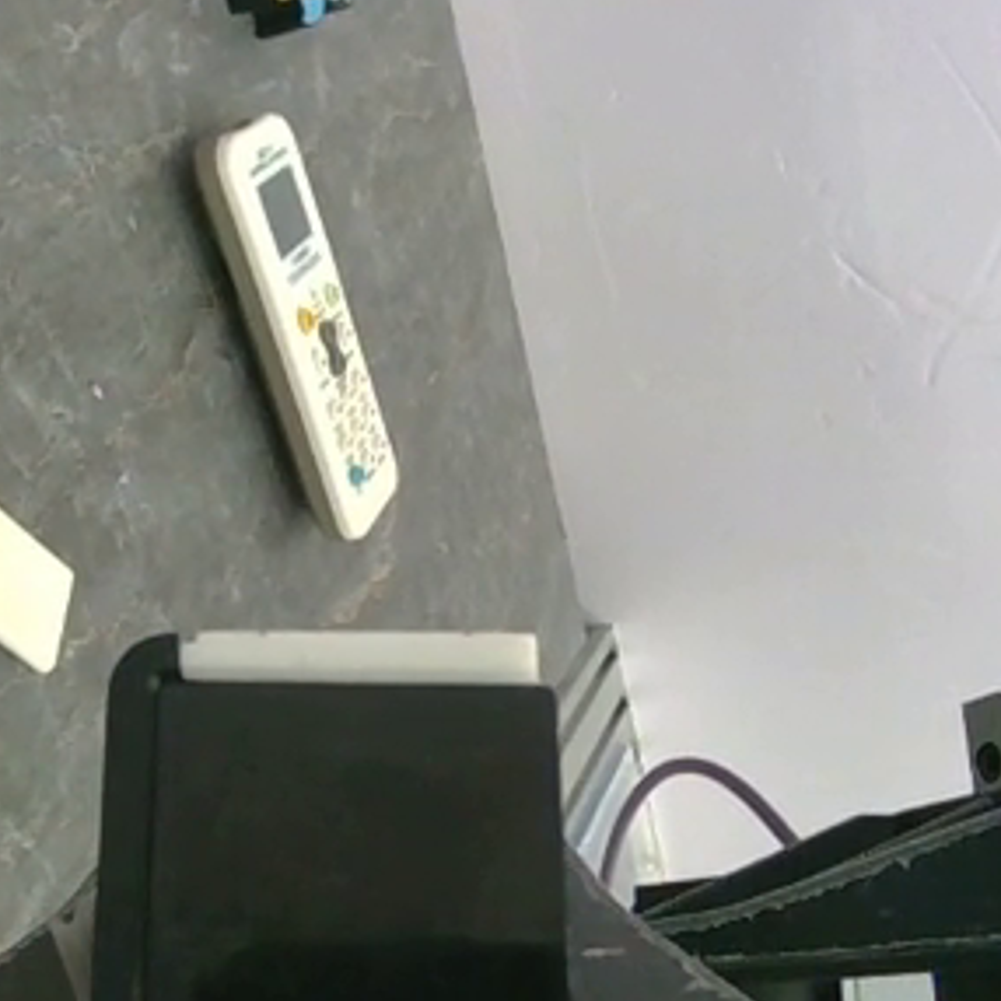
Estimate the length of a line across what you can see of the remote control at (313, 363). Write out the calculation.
Actual span ~ 12.8 cm
Edge pixels: (239, 132), (366, 525)
Span in the image = sqrt((366 - 239)**2 + (525 - 132)**2) = 413 px
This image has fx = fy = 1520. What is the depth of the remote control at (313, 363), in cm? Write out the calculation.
Depth = focal length * actual span / span in the image = 1520 * 12.8 / 413 = 47.1 cm
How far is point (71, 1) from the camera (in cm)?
40.6
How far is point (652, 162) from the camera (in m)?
0.739
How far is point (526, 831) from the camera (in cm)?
8.4
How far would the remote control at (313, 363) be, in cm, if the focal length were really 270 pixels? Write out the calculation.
Depth = focal length * actual span / span in the image = 270 * 12.8 / 413 = 8.4 cm
